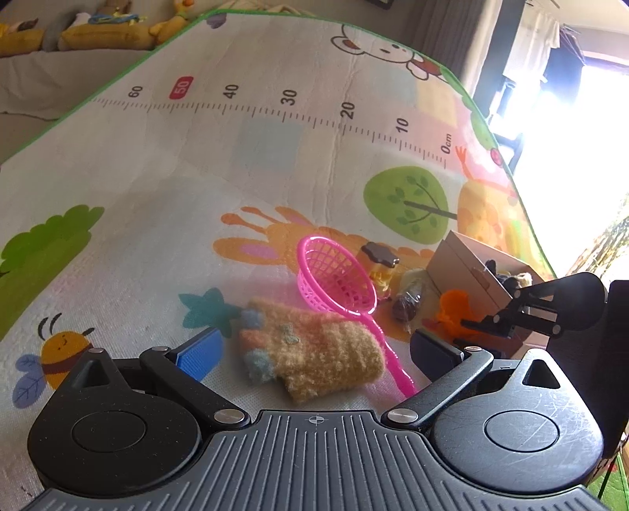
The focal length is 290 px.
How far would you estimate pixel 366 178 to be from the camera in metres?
0.458

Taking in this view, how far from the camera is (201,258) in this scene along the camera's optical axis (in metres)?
0.231

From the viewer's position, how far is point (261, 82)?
0.434 meters

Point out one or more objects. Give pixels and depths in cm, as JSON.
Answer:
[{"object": "pink toy strainer", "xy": [333, 279], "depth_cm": 26.0}, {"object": "cardboard box", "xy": [471, 271], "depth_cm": 30.2}, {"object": "fuzzy tan glove", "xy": [314, 350], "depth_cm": 17.7}, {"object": "play mat", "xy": [236, 157], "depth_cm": 42.5}]

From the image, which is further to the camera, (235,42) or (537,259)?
(537,259)

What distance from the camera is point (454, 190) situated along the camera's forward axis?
1.620 feet

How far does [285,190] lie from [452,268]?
26.2 centimetres

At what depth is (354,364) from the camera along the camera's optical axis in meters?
0.174

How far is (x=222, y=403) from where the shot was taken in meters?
0.066

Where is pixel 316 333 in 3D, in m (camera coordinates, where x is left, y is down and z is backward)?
(-0.001, 0.048, -0.189)

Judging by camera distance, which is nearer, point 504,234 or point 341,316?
point 341,316

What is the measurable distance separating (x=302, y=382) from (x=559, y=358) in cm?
17.7

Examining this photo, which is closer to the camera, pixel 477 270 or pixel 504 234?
pixel 477 270

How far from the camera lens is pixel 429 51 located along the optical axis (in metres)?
0.766

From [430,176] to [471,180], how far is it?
0.346 feet

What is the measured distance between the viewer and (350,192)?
1.485 ft

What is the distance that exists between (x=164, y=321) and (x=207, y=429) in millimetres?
127

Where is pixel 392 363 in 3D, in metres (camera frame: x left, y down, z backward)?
(-0.056, 0.076, -0.200)
